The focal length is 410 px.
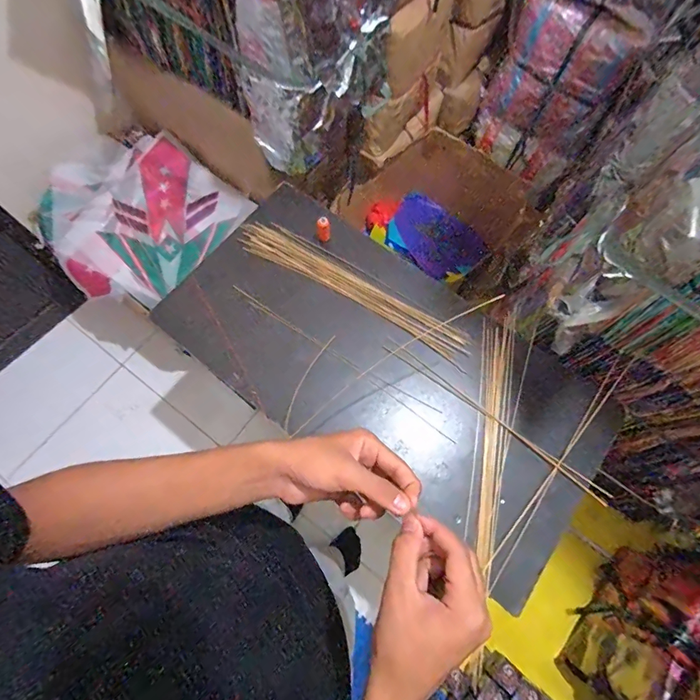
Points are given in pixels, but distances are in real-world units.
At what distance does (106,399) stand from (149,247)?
64.2 centimetres

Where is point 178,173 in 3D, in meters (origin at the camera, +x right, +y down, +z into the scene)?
(-0.482, -0.494, 1.148)

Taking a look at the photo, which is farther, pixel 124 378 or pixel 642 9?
pixel 124 378

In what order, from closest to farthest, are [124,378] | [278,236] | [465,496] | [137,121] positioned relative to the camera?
1. [465,496]
2. [278,236]
3. [137,121]
4. [124,378]

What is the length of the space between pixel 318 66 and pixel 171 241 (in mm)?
608

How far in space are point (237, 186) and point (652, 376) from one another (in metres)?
1.099

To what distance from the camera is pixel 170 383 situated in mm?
1516

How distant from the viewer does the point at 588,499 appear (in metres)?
1.372

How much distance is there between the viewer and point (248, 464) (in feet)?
1.236

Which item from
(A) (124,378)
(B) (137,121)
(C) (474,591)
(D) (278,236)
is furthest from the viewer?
(A) (124,378)

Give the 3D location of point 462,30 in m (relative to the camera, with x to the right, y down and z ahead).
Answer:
(0.353, -1.004, 1.287)

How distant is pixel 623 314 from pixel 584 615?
1.019 m

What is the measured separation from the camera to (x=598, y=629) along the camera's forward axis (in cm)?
113.4

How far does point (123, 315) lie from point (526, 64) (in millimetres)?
1572

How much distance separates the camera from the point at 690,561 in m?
1.095

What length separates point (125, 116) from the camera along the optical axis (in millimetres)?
1065

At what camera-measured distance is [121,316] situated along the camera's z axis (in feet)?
4.811

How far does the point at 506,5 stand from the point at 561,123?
0.397 metres

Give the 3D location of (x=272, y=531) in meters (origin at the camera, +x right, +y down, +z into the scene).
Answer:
(-0.084, 0.195, 0.440)

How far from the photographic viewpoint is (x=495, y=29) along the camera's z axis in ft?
4.413

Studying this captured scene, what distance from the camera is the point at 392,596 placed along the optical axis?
325 mm

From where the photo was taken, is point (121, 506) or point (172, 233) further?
point (172, 233)

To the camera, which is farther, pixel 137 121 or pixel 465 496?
pixel 137 121
